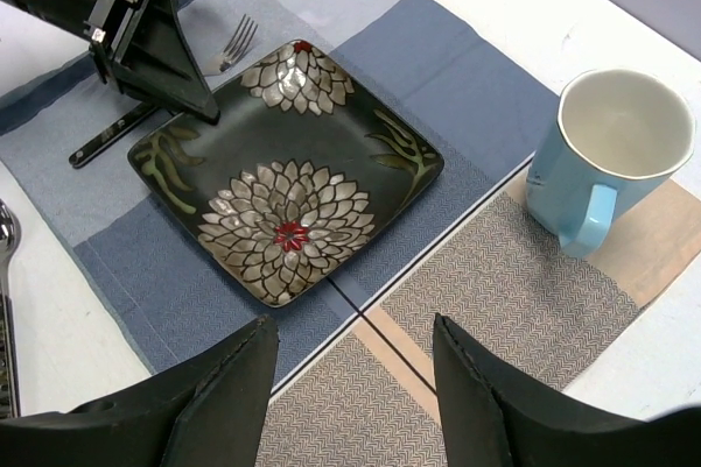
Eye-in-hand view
<question>With the cup seen at (x=621, y=135) as the reference, is the fork seen at (x=235, y=52) down or up on screen?</question>
<answer>up</answer>
<question>Looking from the gripper camera, is the handle seen at (x=595, y=227) or the shiny spoon seen at (x=8, y=223) the one farther from the fingertips?</question>
<answer>shiny spoon</answer>
<question>Horizontally in the image, is the fork seen at (x=235, y=52) on the left or the right of the cup seen at (x=621, y=135)?</question>
<answer>left</answer>
<question>Along the camera's depth axis, is the cup seen at (x=621, y=135) closer or farther than the fork seen at (x=235, y=52)?</question>
<answer>closer</answer>
